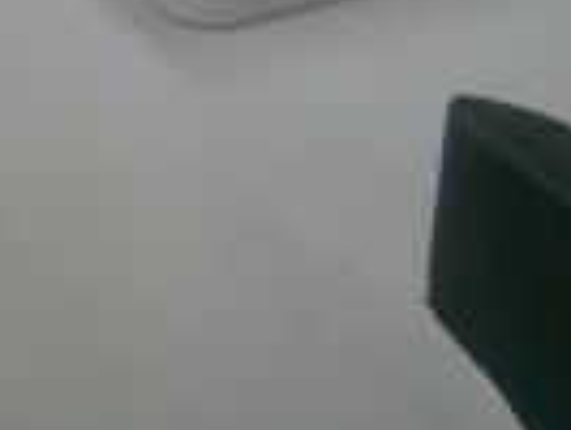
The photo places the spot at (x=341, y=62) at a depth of 23 cm.
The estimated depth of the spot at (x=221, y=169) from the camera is 21 cm.
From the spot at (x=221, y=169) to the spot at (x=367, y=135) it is 4 cm.
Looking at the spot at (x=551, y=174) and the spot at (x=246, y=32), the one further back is the spot at (x=246, y=32).
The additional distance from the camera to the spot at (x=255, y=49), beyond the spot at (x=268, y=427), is 6 cm.
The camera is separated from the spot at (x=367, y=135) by 22 cm.
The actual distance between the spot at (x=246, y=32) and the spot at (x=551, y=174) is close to 15 cm.
